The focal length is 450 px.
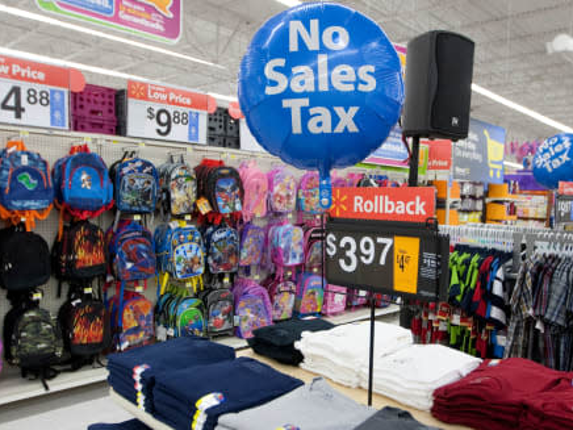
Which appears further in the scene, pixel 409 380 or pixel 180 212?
pixel 180 212

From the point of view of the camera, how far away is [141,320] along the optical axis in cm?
372

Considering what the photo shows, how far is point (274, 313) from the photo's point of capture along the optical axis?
451 centimetres

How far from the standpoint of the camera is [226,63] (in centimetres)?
1234

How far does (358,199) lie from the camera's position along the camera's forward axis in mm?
1398

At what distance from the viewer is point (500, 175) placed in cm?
479

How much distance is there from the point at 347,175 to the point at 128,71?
11108 mm

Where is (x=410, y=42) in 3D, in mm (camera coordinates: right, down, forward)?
(494, -684, 1771)

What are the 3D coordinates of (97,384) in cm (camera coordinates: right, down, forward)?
(-145, 130, 356)

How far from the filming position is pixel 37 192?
3.10 m

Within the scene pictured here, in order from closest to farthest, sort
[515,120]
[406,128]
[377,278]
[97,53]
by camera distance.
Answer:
[377,278] → [406,128] → [97,53] → [515,120]

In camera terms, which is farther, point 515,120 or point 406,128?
point 515,120

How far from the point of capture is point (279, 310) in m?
4.53

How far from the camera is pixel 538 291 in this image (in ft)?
8.15

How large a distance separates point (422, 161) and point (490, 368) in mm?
3371

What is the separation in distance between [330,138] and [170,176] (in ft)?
7.92

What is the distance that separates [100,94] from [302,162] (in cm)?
267

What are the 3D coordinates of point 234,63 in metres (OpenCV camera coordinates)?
(-1.40, -4.10, 12.36)

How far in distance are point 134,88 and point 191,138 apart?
628 millimetres

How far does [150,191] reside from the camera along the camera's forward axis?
3.57m

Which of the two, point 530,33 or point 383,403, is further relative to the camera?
point 530,33

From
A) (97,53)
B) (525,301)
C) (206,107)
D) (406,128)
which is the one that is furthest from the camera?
(97,53)

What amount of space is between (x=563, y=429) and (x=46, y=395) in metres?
3.36
